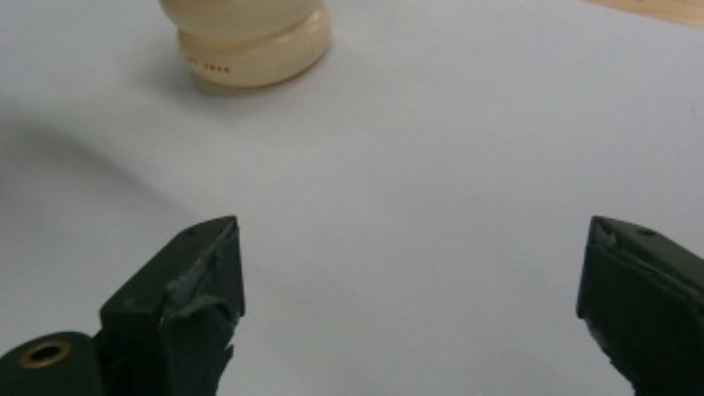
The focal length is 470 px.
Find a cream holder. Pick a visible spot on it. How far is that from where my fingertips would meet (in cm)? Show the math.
Where the fingertips would meet: pixel (403, 260), depth ≈ 11.2 cm
Cream holder: pixel (249, 16), depth ≈ 25.7 cm
Forward = object depth - fingertip depth = 25.7 - 11.2 = 14.5 cm
Right of the fingertips ≈ -7.4 cm
Down from the fingertips ≈ -12.5 cm
Total distance = sqrt(forward^2 + right^2 + down^2) = sqrt(14.5^2 + (-7.4)^2 + (-12.5)^2) = 20.5 cm
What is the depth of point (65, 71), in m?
0.333
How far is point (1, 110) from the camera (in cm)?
30.8
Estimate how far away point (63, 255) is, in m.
0.226
